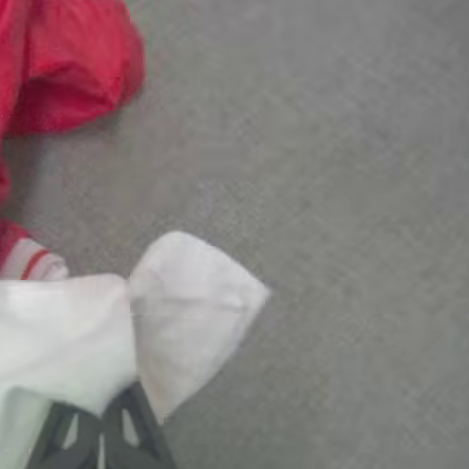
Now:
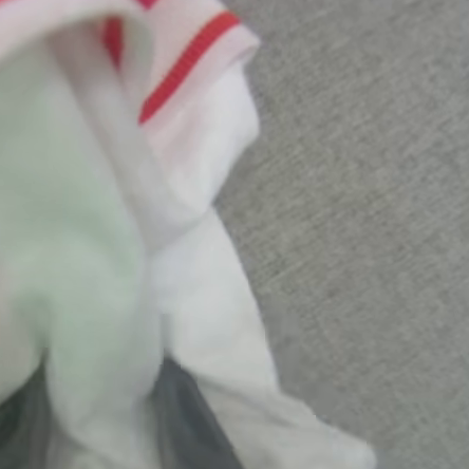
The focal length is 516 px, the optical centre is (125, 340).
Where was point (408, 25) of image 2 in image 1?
[189, 184]
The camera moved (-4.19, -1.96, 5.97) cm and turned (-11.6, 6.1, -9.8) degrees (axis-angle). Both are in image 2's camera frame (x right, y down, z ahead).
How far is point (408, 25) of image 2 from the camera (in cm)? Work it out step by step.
In image 1: (189, 184)
Lens distortion: too large to triangulate
Depth ~ 10.2 cm
